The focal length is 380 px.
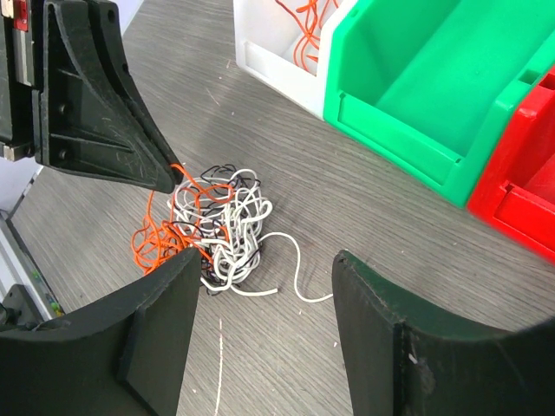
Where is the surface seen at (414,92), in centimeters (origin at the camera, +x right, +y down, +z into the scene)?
(10.3, -8.7, 28.4)

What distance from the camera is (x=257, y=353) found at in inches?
11.18

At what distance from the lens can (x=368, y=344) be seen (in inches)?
3.74

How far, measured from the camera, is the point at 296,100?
0.300 m

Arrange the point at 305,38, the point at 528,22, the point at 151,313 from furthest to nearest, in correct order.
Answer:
the point at 305,38 → the point at 528,22 → the point at 151,313

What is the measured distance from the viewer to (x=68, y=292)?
0.425 metres

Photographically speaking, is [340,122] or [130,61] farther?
[130,61]

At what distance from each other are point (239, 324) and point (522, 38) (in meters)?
0.291

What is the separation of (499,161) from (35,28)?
0.811 ft

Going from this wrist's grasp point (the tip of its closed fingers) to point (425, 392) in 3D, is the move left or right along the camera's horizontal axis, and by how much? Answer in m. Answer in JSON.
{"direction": "right", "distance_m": 0.030}

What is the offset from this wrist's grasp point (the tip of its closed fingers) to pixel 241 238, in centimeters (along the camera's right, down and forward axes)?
(-2.3, 0.5, 15.0)

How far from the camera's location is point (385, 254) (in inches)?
10.23

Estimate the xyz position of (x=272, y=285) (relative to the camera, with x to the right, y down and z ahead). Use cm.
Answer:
(-0.4, 6.1, 29.6)

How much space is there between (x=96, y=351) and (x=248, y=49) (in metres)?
0.318

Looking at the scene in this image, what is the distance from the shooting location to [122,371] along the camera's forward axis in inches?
2.83

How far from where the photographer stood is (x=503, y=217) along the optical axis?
0.198 metres

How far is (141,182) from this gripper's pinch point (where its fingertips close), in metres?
0.133

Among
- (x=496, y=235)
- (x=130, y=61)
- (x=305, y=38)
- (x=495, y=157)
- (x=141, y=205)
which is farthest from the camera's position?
(x=130, y=61)

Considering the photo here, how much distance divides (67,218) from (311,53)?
1.196 feet

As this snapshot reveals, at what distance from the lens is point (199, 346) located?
1.027 ft

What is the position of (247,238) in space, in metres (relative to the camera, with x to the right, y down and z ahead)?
(-0.024, 0.025, 0.301)

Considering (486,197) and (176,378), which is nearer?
(176,378)

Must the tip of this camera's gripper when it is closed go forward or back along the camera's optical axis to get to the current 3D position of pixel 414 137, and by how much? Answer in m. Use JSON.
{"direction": "forward", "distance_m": 0.079}

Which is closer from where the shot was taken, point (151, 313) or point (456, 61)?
point (151, 313)

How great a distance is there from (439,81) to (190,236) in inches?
9.05

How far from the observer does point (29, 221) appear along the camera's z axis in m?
0.524
